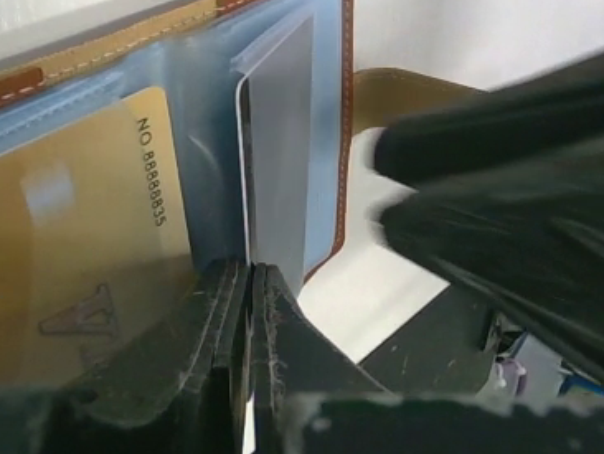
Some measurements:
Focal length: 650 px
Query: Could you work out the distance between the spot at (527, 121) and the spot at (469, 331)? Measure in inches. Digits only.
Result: 10.8
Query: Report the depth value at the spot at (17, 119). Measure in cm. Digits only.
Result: 11.0
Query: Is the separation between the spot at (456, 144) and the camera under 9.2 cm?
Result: No.
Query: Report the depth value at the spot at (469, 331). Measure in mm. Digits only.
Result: 410
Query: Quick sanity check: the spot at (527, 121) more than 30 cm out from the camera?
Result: No.
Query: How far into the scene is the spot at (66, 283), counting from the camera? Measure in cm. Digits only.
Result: 13.2
